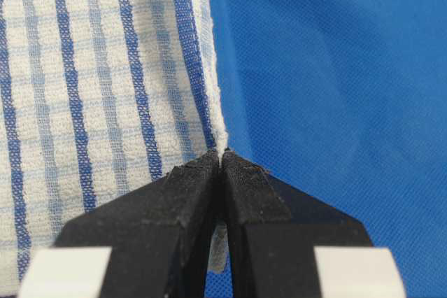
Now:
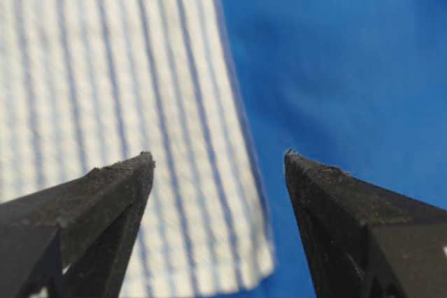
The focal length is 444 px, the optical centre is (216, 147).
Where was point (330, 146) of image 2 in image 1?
[371, 31]
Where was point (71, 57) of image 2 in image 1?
out of view
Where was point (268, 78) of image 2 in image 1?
out of view
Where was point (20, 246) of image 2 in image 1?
on the gripper
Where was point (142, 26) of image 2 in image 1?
out of view
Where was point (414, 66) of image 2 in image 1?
out of view
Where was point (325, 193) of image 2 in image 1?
on the gripper
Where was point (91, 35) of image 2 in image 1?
out of view
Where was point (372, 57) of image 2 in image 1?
out of view
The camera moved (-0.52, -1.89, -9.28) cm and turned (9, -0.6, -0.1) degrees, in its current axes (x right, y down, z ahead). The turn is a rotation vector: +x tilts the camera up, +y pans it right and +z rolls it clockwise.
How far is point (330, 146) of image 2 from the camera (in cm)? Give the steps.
Match in image 1: (371, 31)
Lens distortion: small
With the camera's turn undone = (371, 31) rotated by (-9, 0.6, 0.1) degrees = (372, 103)
Disparity in y = 103 - 146 = -43 px
Pixels from centre = 103 - 147 = -44 px
Depth = (focal length × move down - pixels from centre × move ahead) / disparity = (444 × (-1.89) - (-44) × (-9.28)) / (-43) = (-839.16 - 408.32) / (-43) = -1247.48 / (-43) = 29.0 cm
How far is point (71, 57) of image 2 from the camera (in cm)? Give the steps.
Match in image 1: out of view, so can't triangulate
Depth ≈ 29.3 cm
